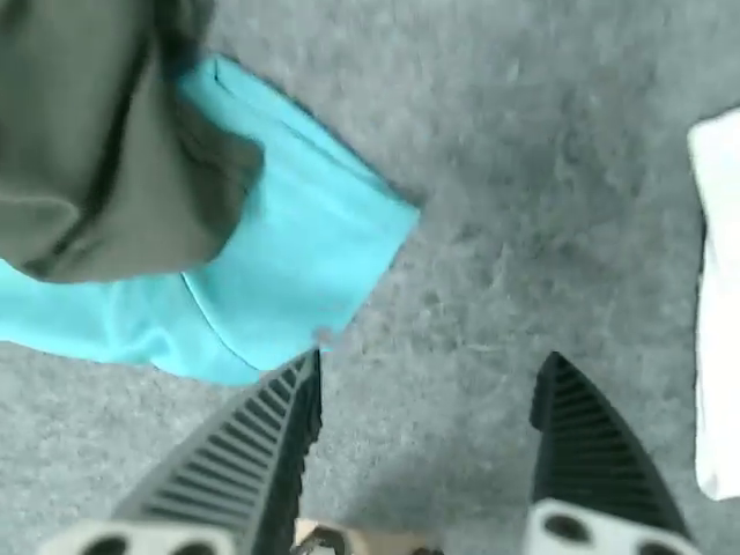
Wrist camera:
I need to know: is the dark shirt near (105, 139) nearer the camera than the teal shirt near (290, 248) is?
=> Yep
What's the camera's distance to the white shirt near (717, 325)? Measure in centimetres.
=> 24.5cm
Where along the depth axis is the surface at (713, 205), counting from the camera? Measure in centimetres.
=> 22.5cm
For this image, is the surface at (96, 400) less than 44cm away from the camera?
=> Yep
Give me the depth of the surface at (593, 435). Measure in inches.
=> 3.7in
